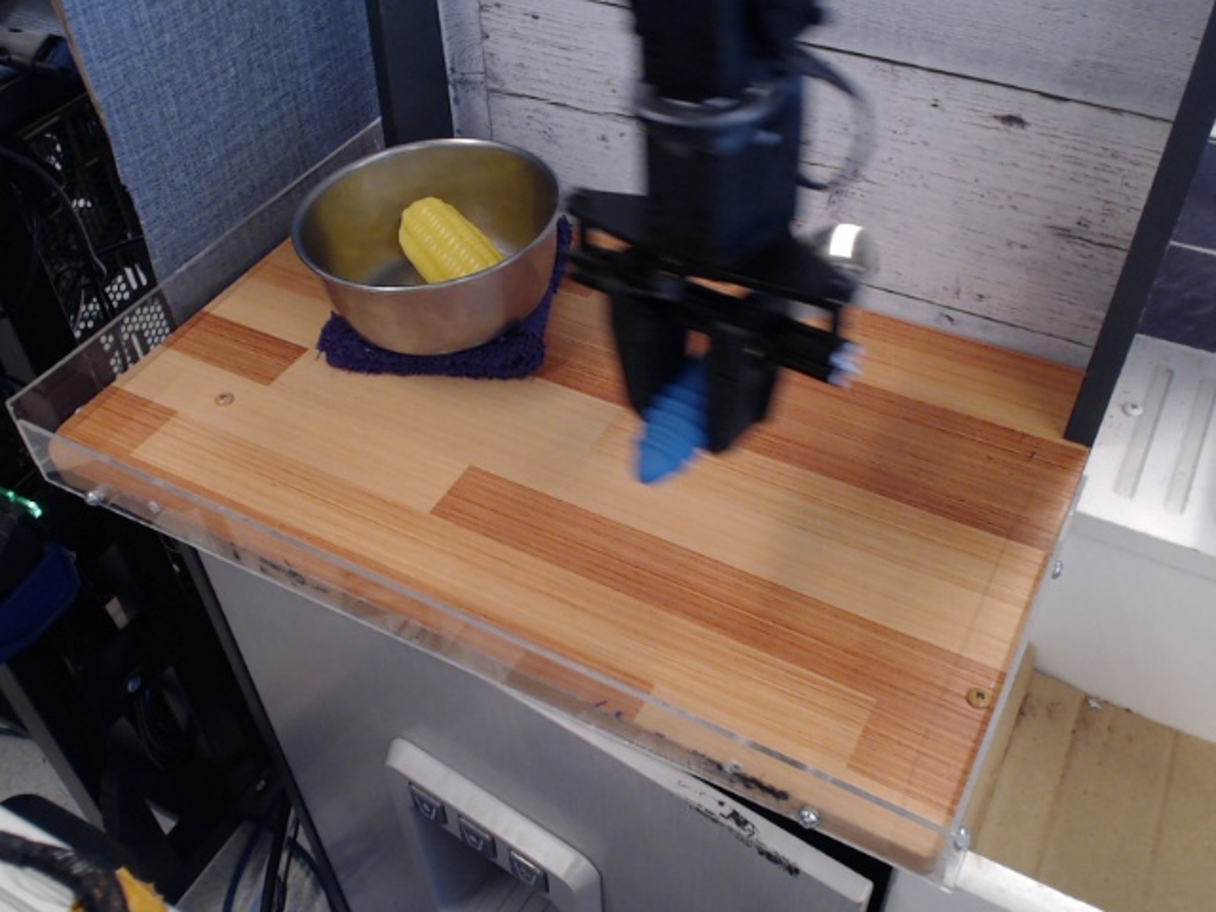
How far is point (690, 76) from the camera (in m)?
0.303
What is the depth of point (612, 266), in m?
0.361
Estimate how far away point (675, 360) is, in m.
0.385
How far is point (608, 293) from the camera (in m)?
0.360
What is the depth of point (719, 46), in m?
0.294
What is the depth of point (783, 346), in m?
0.336
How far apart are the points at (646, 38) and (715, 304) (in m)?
0.081
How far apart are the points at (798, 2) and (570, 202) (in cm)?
9.8
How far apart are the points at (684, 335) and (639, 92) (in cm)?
9.2
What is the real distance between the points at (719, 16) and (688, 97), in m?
0.024
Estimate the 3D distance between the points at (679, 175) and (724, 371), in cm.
5.9
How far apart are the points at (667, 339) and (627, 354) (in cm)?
1.6
